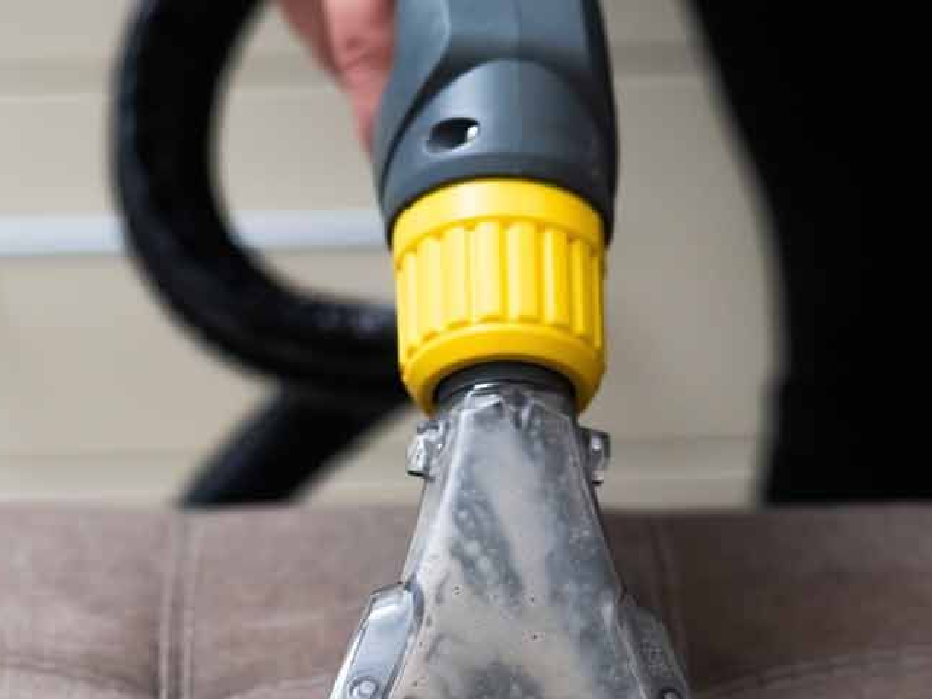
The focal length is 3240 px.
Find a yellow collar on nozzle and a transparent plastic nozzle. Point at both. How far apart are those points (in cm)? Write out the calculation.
Yellow collar on nozzle: pixel (501, 285), depth ≈ 80.1 cm
Transparent plastic nozzle: pixel (511, 658), depth ≈ 81.5 cm
Offset in the image plane ≈ 9.2 cm
Depth offset = 81.5 - 80.1 = 1.4 cm
Straight-line distance = sqrt(offset in the image plane^2 + depth offset^2) = sqrt(9.2^2 + 1.4^2) = 9.3 cm
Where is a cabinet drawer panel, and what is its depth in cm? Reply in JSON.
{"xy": [94, 320], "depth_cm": 136.2}
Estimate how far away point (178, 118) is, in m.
1.006
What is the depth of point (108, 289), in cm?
135.8
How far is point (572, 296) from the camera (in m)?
0.808
